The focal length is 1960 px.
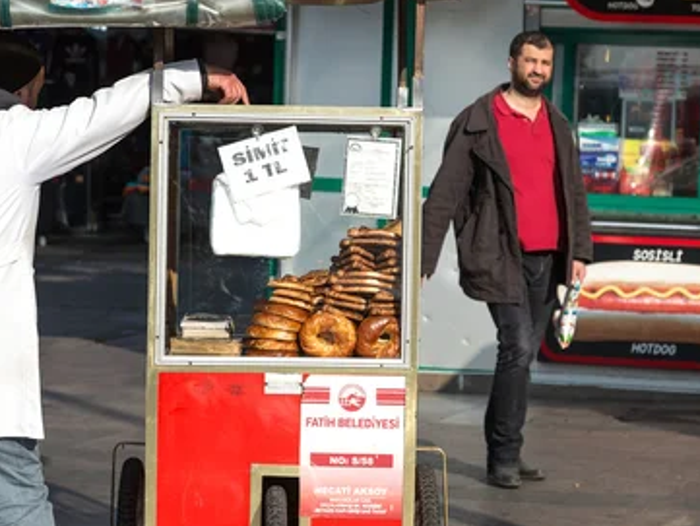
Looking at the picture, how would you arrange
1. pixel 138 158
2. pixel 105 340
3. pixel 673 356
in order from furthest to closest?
1. pixel 138 158
2. pixel 105 340
3. pixel 673 356

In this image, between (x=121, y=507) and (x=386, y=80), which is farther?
(x=386, y=80)

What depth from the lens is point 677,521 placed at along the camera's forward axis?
27.5 ft

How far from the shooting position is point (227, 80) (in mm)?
6231

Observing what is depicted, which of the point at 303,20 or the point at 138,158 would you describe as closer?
the point at 303,20

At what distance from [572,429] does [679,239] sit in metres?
1.61

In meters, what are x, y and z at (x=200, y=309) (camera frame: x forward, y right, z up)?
(6.42, -0.49, -0.15)

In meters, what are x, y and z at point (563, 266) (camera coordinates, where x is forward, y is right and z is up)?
(8.99, 0.98, -0.02)

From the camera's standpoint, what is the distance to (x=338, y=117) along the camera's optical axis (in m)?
6.08

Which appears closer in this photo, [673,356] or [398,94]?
[398,94]

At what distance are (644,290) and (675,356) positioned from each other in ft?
1.45

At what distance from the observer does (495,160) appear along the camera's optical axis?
8774 millimetres

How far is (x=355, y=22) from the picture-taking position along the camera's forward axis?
12.0m

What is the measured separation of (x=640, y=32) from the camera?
12037 millimetres

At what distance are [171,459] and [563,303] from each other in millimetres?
3268

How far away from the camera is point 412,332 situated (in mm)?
6177

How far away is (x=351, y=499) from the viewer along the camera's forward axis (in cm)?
613

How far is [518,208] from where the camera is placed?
8876mm

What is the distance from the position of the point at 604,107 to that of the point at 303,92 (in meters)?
1.87

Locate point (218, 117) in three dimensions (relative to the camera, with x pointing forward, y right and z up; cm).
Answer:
(606, -41, 45)

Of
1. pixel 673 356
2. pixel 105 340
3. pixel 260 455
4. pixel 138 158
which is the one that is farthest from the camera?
pixel 138 158

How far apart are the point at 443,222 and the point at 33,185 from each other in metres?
3.02

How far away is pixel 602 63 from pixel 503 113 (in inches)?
134
